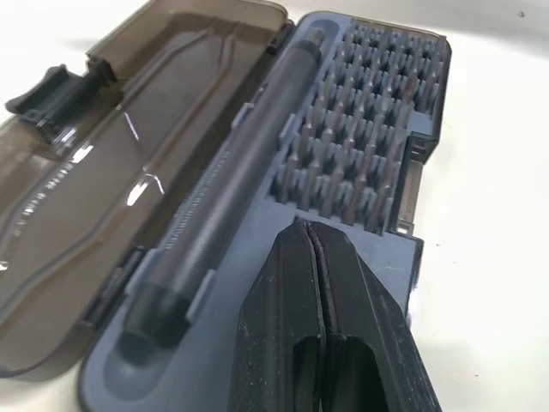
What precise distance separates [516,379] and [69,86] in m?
0.218

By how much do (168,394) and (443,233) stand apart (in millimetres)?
112

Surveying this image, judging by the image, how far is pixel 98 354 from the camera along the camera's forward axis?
0.086 metres

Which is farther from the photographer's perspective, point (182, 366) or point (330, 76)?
point (330, 76)

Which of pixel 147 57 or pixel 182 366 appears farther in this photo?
pixel 147 57

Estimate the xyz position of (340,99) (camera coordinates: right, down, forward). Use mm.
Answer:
(27, -44, 140)

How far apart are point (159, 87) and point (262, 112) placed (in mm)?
79

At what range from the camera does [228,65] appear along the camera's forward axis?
0.187 m

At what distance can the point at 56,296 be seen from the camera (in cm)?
11.5

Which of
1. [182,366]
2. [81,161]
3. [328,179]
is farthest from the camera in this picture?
[81,161]

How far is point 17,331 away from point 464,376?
0.144 m

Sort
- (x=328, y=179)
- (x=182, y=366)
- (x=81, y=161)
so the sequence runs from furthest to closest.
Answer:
(x=81, y=161) → (x=328, y=179) → (x=182, y=366)

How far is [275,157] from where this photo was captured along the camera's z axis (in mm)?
124

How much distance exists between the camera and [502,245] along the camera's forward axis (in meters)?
0.132

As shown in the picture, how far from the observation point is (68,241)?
0.128 m

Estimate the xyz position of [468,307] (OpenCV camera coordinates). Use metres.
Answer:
(0.069, 0.036, 0.119)

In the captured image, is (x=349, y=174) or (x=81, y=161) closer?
(x=349, y=174)

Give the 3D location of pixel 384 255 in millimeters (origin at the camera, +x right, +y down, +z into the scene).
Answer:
(33, 15, 103)

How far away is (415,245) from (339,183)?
31 mm

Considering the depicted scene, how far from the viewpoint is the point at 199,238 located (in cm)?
9.8

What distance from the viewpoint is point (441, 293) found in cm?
12.1

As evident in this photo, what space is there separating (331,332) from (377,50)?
0.464ft

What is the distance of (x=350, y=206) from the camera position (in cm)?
11.1
